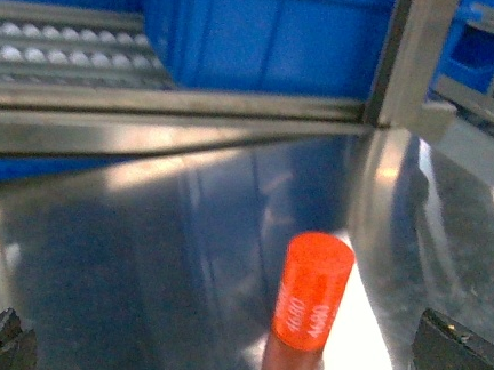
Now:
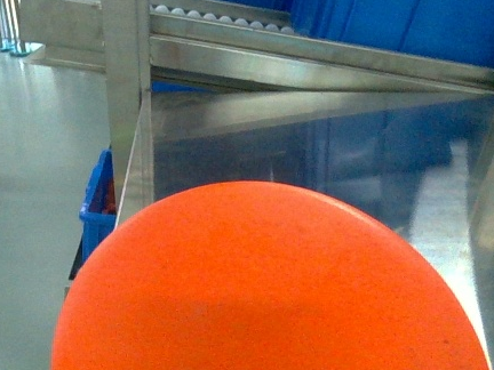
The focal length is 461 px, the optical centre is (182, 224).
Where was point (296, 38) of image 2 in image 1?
[146, 91]
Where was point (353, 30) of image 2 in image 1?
[209, 70]
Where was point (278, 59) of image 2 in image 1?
[127, 125]
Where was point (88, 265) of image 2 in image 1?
moved
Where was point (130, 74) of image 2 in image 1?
out of view
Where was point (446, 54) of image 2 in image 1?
[307, 86]
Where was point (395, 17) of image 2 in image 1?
[251, 54]
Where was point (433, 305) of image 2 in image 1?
moved
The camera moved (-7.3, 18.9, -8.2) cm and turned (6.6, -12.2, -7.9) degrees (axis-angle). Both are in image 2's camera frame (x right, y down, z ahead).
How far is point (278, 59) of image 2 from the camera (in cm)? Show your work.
Match in image 1: (127, 125)
Lens distortion: small
Without the rotation = (127, 125) rotated by (-6.6, 12.2, 7.9) degrees = (236, 180)
Parallax in y = 180 - 59 = 121 px
Pixels from centre = 180 - 224 = -44 px
Depth = (focal length * move down - pixels from centre * move ahead) / parallax = (461 * 18.9 - (-44) * (-8.2)) / 121 = (8712.9 - 360.8) / 121 = 8352.1 / 121 = 69.0 cm
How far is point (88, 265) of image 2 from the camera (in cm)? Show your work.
Match in image 1: it moved, so can't triangulate
Estimated depth ~ 7.7 cm
